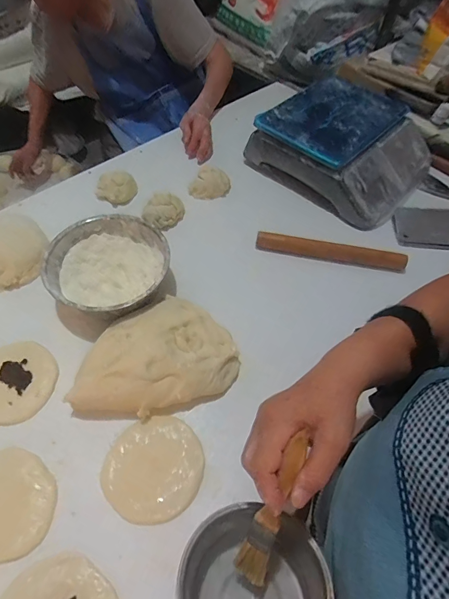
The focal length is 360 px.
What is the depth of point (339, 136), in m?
0.793
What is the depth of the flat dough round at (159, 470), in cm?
49.5
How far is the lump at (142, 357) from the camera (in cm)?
56.0
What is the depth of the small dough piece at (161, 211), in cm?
76.2
